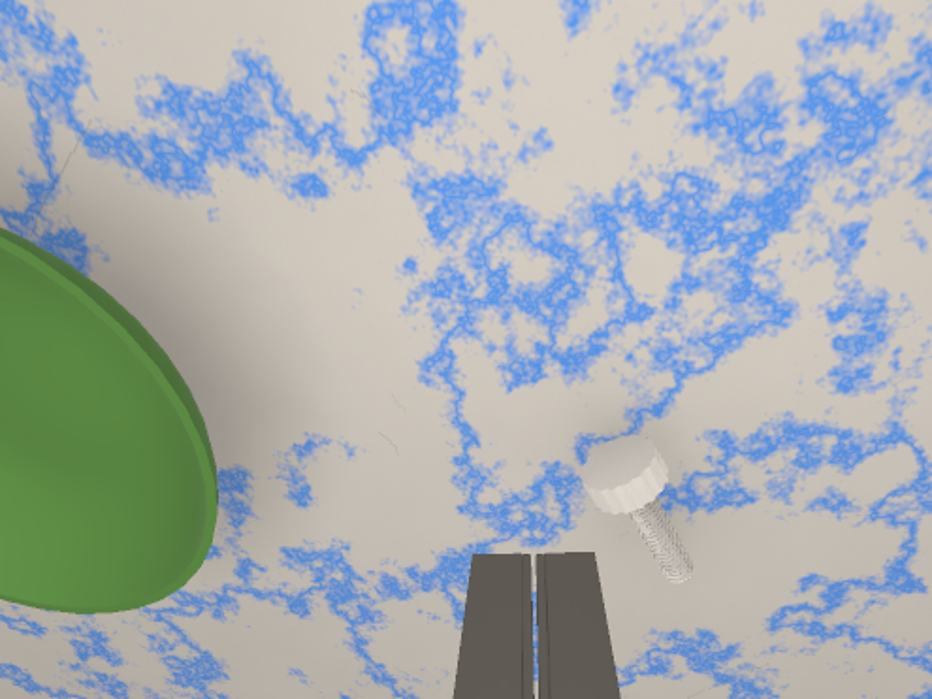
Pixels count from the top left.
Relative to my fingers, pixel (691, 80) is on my right.
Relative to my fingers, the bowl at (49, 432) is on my left.
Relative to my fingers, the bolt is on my right.
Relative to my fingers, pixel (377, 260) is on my left.
